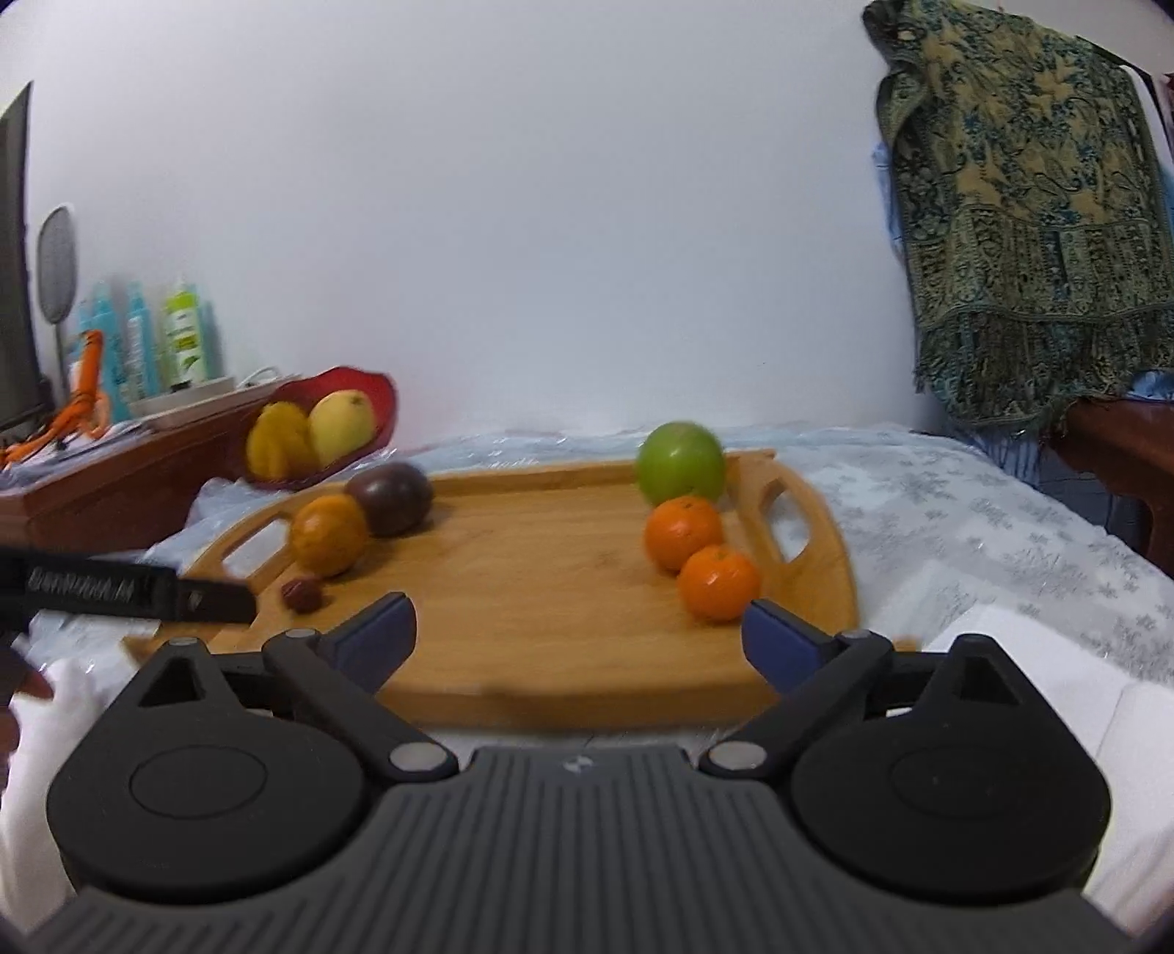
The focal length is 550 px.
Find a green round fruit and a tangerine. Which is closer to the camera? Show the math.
Green round fruit: at (679, 461), depth ≈ 32.3 cm
Tangerine: at (687, 525), depth ≈ 26.7 cm
Compare the depths: 26.7 < 32.3
Closer to the camera: tangerine
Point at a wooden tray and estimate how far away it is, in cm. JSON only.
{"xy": [548, 617], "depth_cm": 25.4}
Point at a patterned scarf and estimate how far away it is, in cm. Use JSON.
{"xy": [992, 293], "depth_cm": 49.3}
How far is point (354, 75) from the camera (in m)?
0.65
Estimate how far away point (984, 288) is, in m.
0.49
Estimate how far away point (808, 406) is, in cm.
72.3
